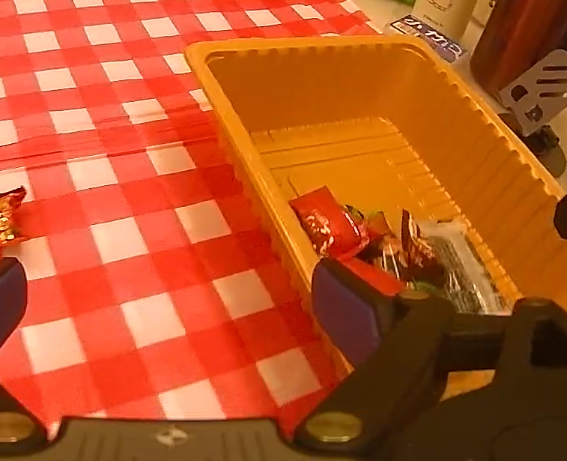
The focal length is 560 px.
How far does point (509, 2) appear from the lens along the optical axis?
1.626ft

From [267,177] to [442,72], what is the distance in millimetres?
212

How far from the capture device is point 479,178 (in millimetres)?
400

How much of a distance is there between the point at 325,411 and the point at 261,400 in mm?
221

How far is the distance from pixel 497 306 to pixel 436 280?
0.046 metres

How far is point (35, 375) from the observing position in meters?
0.254

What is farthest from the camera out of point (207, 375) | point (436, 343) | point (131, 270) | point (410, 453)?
point (131, 270)

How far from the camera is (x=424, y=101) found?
0.437 meters

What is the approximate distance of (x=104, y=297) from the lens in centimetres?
29.3

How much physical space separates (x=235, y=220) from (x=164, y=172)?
0.058 meters

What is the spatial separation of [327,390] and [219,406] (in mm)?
59

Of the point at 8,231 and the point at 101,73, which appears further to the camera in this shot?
the point at 101,73

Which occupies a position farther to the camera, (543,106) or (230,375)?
(543,106)

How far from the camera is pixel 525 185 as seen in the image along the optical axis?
14.59 inches

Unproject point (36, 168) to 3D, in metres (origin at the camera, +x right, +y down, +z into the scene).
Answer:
(-0.157, -0.037, 0.332)

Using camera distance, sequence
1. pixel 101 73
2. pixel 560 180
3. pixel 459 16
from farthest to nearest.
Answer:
1. pixel 459 16
2. pixel 560 180
3. pixel 101 73

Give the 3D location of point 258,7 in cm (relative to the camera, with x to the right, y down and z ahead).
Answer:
(-2.1, -22.4, 53.7)

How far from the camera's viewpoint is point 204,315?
0.304m

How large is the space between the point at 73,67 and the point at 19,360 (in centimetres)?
25.3

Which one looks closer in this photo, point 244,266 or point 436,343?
point 436,343

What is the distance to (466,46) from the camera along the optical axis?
609mm

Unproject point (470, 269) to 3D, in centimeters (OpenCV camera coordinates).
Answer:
(12.0, 2.8, 34.5)

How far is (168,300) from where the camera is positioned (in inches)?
11.98
